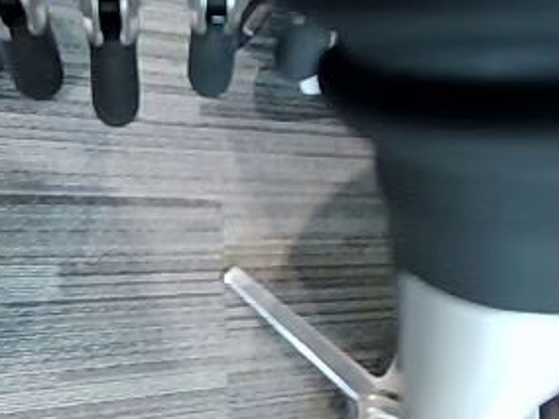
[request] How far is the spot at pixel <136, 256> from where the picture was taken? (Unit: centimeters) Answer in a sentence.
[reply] The z-distance from the camera to the spot at pixel <136, 256> is 61.2cm.
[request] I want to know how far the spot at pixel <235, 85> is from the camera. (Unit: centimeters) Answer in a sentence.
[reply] The distance between the lens and the spot at pixel <235, 85> is 70.1cm.
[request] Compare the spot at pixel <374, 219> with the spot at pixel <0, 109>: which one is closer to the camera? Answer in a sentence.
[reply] Between the spot at pixel <374, 219> and the spot at pixel <0, 109>, the one that comes first in depth is the spot at pixel <0, 109>.
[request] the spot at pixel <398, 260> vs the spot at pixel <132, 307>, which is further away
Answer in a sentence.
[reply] Checking the spot at pixel <398, 260> against the spot at pixel <132, 307>, the farther from the camera turns out to be the spot at pixel <132, 307>.
